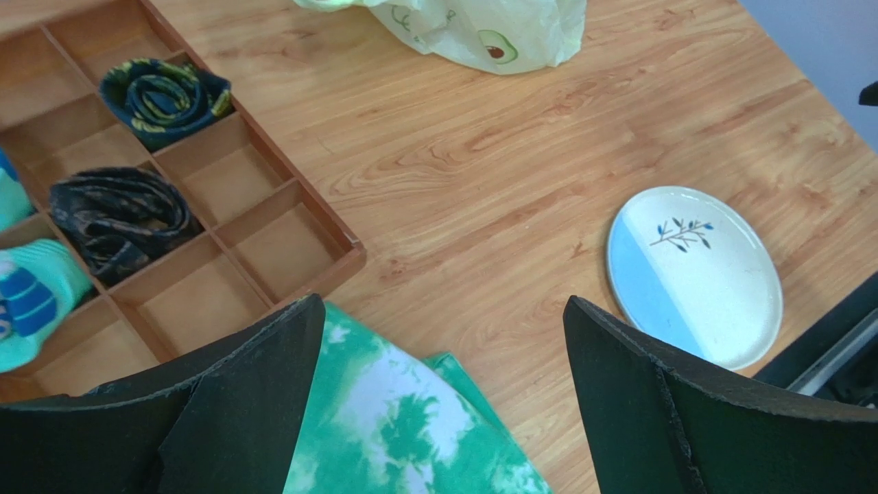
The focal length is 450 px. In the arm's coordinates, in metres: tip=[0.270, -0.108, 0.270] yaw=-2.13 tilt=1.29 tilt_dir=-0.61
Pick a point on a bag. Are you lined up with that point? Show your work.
Bag: pixel (504, 36)
Where the gripper would land if lowered vertically: (395, 386)
Error right in the image: about 0.096 m
Error up in the image: about 0.363 m
Image right, in the arm's axes = (cos(yaw), sin(yaw)) = (cos(-2.13), sin(-2.13)) = (-0.531, -0.848)
Image up, in the arm's axes = (-sin(yaw), cos(yaw)) = (0.848, -0.531)
Move = error right * image right + error up * image up = 0.096 * (-0.531, -0.848) + 0.363 * (0.848, -0.531) = (0.257, -0.274) m
Goal = tip + move = (0.270, -0.108) + (0.257, -0.274) = (0.527, -0.382) m
Length of the move = sqrt(0.257^2 + (-0.274)^2) = 0.376 m
Lined up (within 0.02 m)? 0.376 >= 0.02, so no
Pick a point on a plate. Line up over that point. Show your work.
Plate: pixel (690, 266)
Where the gripper would land if lowered vertically: (395, 386)
Error right in the image: about 0.317 m
Error up in the image: about 0.138 m
Image right, in the arm's axes = (cos(yaw), sin(yaw)) = (cos(-2.13), sin(-2.13)) = (-0.531, -0.848)
Image up, in the arm's axes = (-sin(yaw), cos(yaw)) = (0.848, -0.531)
Move = error right * image right + error up * image up = 0.317 * (-0.531, -0.848) + 0.138 * (0.848, -0.531) = (-0.051, -0.342) m
Goal = tip + move = (0.270, -0.108) + (-0.051, -0.342) = (0.219, -0.450) m
Length of the move = sqrt((-0.051)^2 + (-0.342)^2) = 0.346 m
Lined up already (within 0.02 m)? 0.346 >= 0.02, so no
